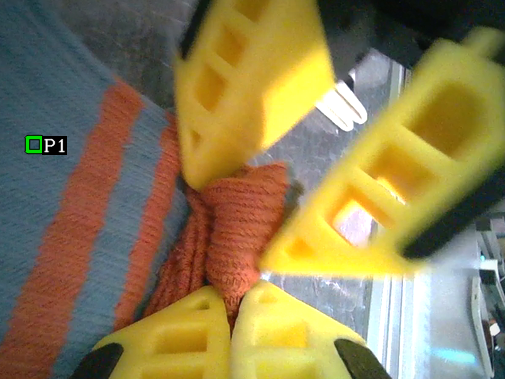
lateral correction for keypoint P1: Left.
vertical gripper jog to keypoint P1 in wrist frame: 4.5 centimetres up.
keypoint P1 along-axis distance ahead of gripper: 0.6 centimetres.
